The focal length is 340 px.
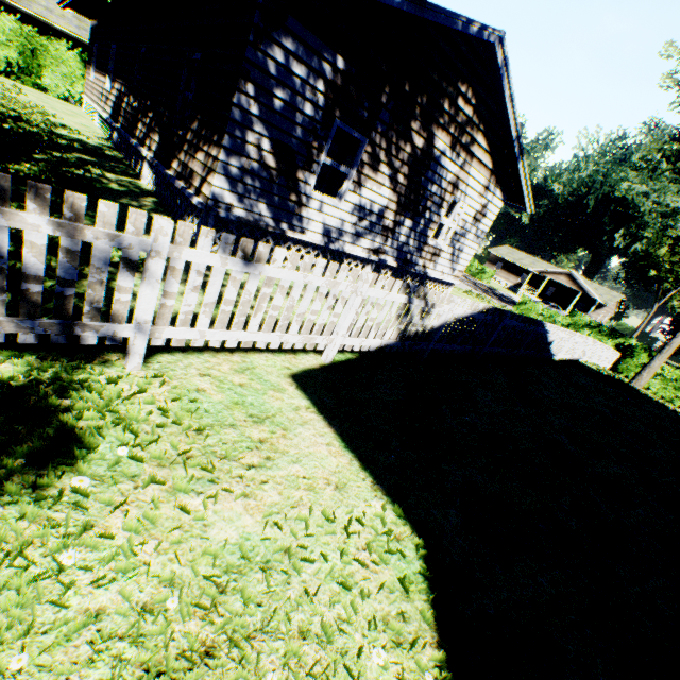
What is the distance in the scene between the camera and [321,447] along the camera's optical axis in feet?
10.8

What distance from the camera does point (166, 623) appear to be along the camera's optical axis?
1738 millimetres

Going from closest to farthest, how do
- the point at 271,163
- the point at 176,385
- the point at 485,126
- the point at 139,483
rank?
the point at 139,483 → the point at 176,385 → the point at 271,163 → the point at 485,126

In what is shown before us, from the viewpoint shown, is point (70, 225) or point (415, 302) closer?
point (70, 225)

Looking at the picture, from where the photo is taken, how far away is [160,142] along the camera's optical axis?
345 inches

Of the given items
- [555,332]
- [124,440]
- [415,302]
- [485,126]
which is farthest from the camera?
[555,332]

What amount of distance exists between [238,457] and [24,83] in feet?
89.9

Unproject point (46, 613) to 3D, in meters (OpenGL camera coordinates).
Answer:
(-1.37, -1.28, -1.59)

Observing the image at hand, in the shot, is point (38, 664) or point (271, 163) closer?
point (38, 664)

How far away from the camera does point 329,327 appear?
4637 millimetres

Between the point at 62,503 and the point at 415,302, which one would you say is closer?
the point at 62,503

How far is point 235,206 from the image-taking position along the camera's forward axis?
272 inches

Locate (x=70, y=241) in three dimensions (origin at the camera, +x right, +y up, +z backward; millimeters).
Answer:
(-1956, 714, -2469)

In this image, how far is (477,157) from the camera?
10.3m

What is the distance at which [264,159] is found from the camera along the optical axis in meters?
6.72

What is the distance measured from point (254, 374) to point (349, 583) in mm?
2350

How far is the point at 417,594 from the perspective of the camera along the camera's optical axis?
2.38 meters

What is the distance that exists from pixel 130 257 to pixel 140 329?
648 mm

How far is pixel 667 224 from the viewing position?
191 feet

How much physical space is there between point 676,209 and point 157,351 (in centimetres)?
8300

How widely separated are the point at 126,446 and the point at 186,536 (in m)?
0.83

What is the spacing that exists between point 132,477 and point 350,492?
5.50 feet

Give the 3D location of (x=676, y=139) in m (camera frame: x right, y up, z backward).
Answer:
(61.75, 36.78, -62.44)
